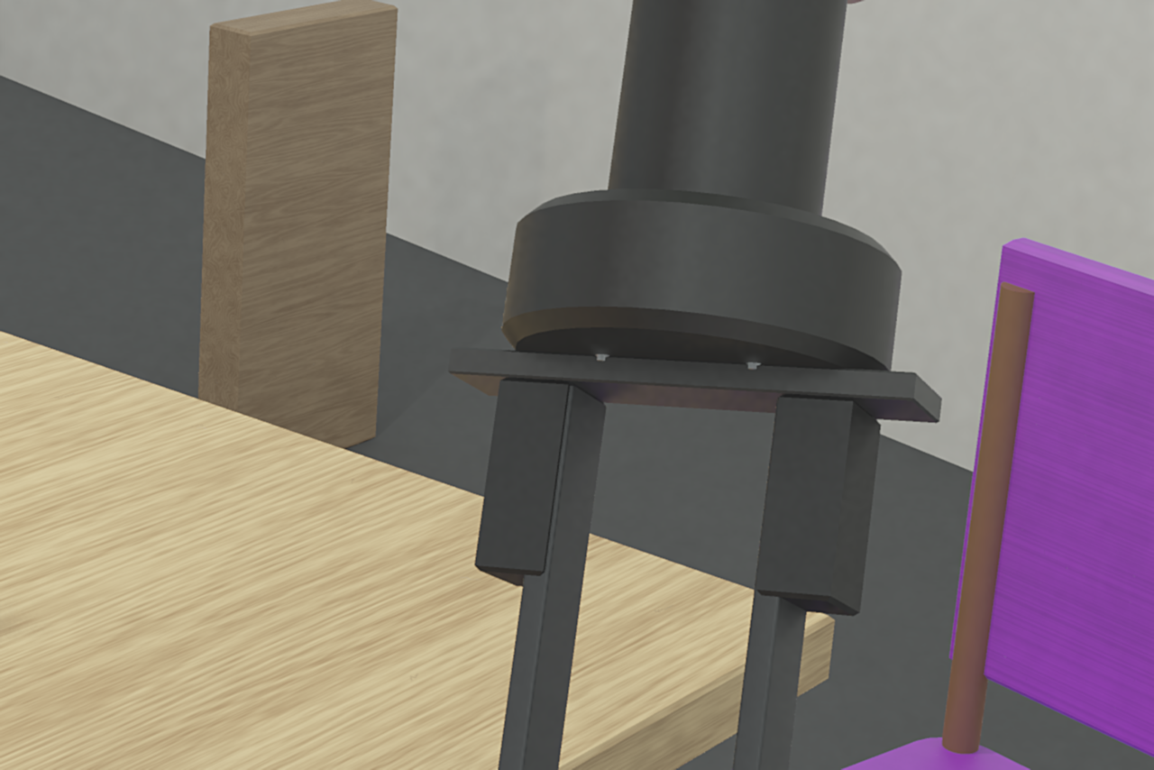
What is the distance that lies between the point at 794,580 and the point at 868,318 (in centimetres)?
5.7

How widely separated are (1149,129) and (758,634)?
3.171m

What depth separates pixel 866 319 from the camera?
0.576 m

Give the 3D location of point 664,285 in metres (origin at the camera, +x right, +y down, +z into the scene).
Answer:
(0.018, -0.020, 0.560)

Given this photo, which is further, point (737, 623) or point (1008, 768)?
point (1008, 768)

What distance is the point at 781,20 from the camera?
0.591m

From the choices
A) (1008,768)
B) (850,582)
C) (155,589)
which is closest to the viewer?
(850,582)

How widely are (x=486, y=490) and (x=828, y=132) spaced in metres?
0.107

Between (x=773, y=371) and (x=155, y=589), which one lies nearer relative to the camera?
(x=773, y=371)

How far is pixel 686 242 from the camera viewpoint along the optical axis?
1.842ft

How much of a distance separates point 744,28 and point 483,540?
0.401 feet

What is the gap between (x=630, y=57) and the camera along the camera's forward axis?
0.604 meters

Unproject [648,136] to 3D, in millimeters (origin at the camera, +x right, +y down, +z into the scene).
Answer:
(15, -53, 591)

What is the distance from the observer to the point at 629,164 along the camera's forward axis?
59.4 cm

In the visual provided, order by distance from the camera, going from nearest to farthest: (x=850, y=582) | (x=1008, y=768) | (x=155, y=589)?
(x=850, y=582) < (x=155, y=589) < (x=1008, y=768)

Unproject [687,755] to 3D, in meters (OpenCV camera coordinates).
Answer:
(0.042, 0.141, 1.056)

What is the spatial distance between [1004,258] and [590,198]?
4.674ft

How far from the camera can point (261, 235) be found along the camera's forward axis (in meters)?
3.598

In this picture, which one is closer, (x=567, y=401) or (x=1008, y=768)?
(x=567, y=401)

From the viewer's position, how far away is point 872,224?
4029 mm

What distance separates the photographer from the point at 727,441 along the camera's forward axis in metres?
4.008

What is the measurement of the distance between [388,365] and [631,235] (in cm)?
366.1

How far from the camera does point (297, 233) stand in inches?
143.95
